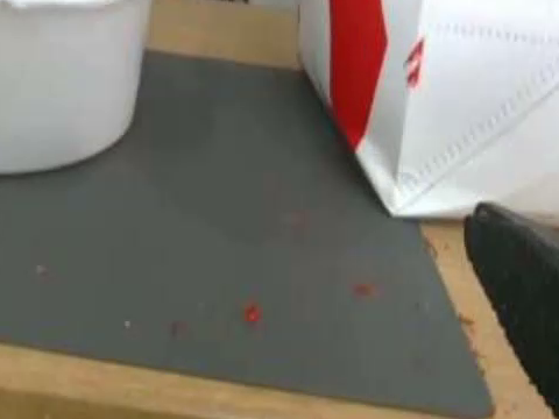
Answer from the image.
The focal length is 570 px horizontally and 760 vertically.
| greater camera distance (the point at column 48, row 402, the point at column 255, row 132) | The point at column 255, row 132 |
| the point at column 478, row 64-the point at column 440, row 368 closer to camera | The point at column 440, row 368 |
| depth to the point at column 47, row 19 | 12 inches |
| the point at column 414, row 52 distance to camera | 14 inches |
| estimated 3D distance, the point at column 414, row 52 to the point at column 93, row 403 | 10 inches |
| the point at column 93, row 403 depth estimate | 9 inches |
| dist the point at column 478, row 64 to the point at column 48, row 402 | 11 inches |
